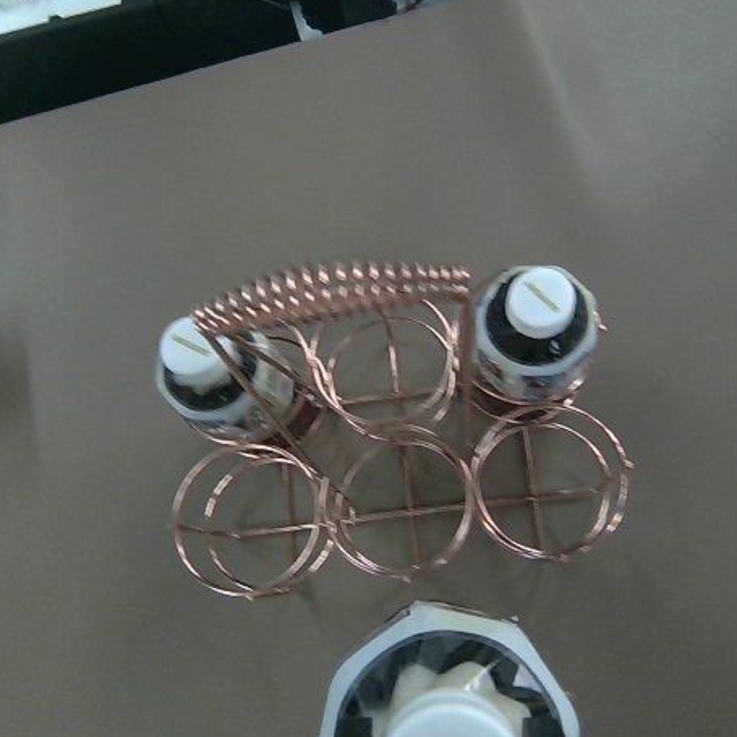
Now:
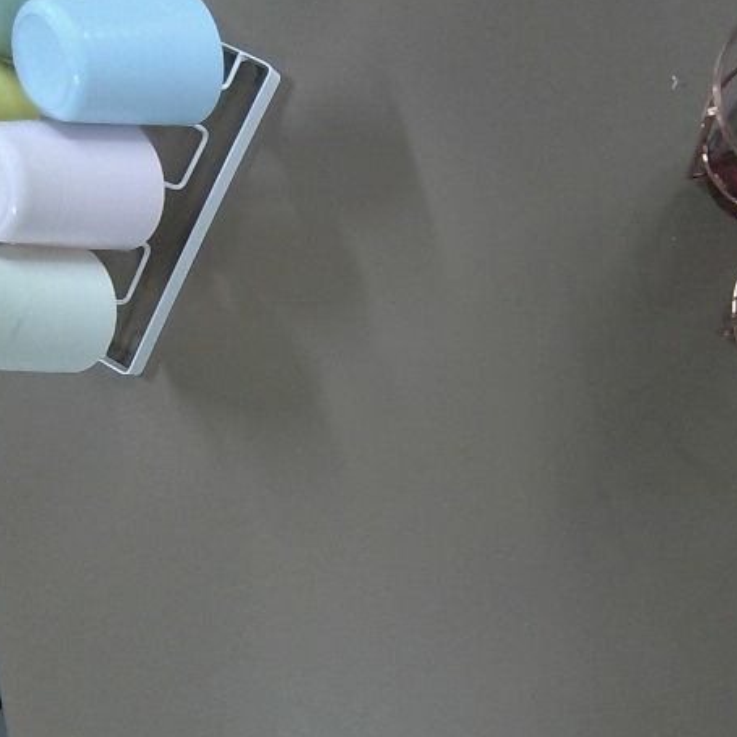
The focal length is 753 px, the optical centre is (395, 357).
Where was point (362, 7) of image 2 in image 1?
[11, 265]
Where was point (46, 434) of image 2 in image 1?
out of view
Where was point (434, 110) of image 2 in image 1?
[55, 352]
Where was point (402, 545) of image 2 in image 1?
out of view
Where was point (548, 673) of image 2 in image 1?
out of view
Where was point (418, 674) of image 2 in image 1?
out of view
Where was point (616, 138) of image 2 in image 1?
hidden
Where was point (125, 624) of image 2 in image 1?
out of view
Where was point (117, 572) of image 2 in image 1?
out of view
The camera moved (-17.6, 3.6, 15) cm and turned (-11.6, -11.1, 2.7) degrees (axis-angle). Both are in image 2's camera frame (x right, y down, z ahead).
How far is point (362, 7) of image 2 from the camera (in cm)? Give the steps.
Match in image 1: (11, 265)
Lens distortion: small
Corrected for the turn = (11, 265) rotated by (11.6, 11.1, -2.7) degrees = (162, 132)
Disparity in x = 162 - 362 = -200 px
Pixels from centre = 162 - 395 = -233 px
Depth = (focal length * move right - pixels from centre * move ahead) / disparity = (753 * (-17.6) - (-233) * 15) / (-200) = (-13252.8 - (-3495)) / (-200) = -9757.8 / (-200) = 48.8 cm
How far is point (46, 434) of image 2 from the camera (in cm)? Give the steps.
Match in image 1: out of view, so can't triangulate
Depth ≈ 53.8 cm
